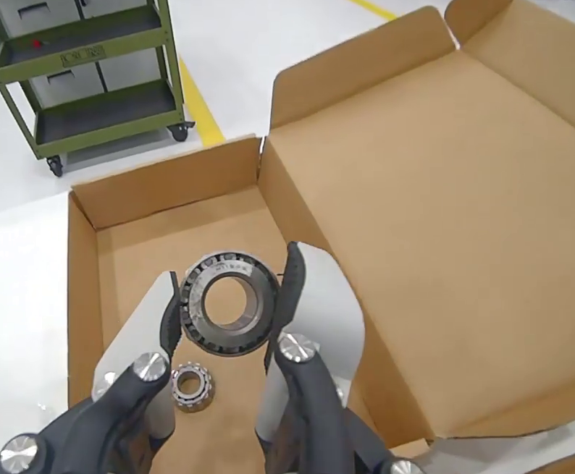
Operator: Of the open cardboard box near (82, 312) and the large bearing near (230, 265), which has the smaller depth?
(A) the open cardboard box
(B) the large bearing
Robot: B
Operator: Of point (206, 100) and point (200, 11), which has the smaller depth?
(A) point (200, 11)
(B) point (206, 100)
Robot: B
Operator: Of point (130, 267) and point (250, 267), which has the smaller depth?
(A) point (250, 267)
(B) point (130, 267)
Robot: A
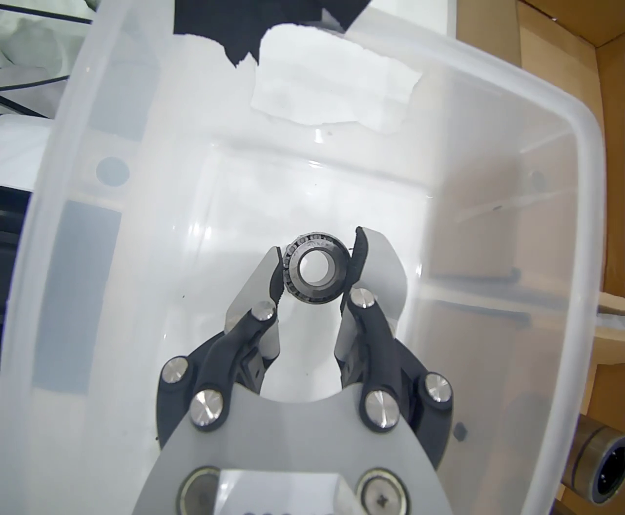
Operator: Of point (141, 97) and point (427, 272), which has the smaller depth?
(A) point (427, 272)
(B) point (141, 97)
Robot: B
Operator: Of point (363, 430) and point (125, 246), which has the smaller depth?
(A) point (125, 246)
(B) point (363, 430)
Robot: B
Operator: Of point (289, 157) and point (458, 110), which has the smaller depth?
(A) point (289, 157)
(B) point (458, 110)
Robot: B
